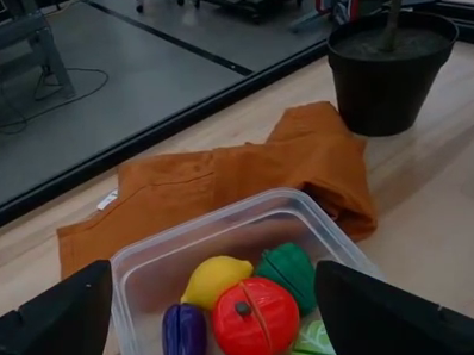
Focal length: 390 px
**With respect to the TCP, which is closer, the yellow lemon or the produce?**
produce

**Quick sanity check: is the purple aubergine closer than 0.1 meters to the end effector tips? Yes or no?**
no

